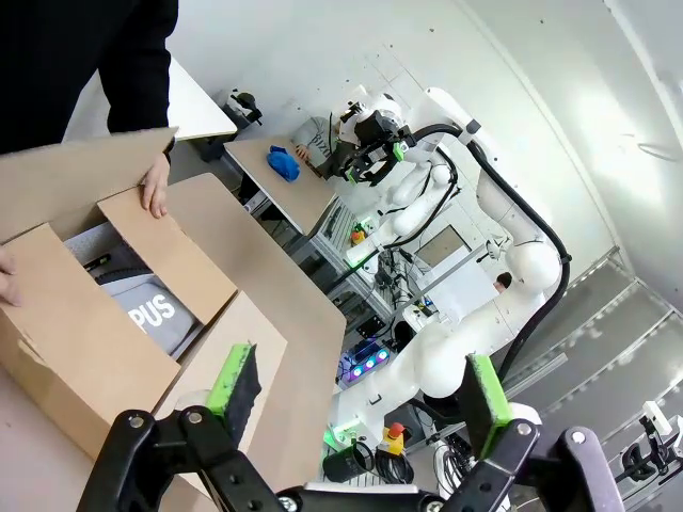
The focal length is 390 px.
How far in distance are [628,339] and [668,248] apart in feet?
2.734

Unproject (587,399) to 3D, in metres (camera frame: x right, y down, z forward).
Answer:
(1.749, 0.981, 2.250)

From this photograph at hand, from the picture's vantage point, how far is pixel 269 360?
1.915 feet

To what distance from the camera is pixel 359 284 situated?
1873 mm

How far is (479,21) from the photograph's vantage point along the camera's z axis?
8.702ft

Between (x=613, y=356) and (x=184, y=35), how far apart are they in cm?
363.0

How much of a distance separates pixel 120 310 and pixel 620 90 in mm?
2898

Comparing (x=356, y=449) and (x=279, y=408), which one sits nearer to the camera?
(x=279, y=408)

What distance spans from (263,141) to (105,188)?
1.692 m

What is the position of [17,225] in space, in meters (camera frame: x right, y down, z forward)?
(-0.347, -0.039, 0.309)

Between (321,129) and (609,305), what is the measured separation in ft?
9.503

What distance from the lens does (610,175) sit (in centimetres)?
263.1

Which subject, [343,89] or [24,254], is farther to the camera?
[343,89]

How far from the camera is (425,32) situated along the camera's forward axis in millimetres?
2725

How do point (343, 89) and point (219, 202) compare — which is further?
point (343, 89)

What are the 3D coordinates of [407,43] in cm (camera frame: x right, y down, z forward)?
(53.0, -178.0, 278.0)

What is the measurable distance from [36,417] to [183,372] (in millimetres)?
194

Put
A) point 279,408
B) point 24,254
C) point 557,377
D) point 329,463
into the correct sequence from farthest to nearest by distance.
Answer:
point 557,377 > point 329,463 > point 279,408 > point 24,254

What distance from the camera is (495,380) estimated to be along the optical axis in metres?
0.116

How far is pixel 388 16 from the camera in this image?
2708 mm

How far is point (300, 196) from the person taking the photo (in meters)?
1.950

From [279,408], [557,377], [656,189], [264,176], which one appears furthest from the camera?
[557,377]

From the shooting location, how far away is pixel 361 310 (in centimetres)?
213.5
